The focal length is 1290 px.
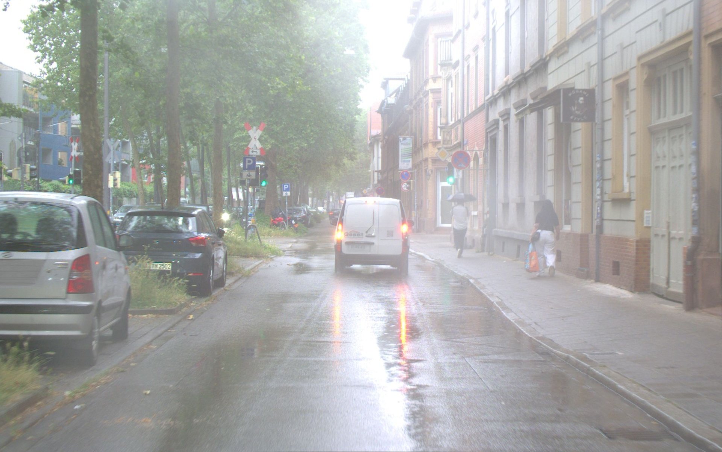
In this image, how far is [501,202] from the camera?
133 feet

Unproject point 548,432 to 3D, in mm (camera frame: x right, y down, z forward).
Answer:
(1292, 1427, 8788)

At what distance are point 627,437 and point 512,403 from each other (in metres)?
1.58

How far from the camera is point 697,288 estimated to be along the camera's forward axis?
16.8m

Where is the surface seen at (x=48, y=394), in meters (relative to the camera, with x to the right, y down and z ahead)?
(-2.27, 1.25, 9.40)

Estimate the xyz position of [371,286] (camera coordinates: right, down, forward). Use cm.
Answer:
(29, 148, 2959)

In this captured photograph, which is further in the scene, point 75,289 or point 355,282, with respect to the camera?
point 355,282

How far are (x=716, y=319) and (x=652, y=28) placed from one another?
6.00m

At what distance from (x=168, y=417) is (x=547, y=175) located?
22.6 metres

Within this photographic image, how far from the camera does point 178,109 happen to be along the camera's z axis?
2733 cm

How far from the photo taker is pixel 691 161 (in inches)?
730

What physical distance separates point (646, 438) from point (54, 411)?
4163 mm

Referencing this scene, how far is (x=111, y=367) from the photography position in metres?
11.8

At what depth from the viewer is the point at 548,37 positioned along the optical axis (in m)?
31.0

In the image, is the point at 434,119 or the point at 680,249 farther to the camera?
the point at 434,119

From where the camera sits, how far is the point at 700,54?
58.2 feet

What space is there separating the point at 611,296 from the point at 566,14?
9820mm

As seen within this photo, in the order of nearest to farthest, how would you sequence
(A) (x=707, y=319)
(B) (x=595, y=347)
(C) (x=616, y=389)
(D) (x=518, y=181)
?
1. (C) (x=616, y=389)
2. (B) (x=595, y=347)
3. (A) (x=707, y=319)
4. (D) (x=518, y=181)

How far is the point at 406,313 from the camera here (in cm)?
2951

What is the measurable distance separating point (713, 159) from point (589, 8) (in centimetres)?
945

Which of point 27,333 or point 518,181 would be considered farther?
point 518,181

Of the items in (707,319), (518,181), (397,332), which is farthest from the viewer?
(518,181)

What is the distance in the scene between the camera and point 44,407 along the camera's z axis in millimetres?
9285
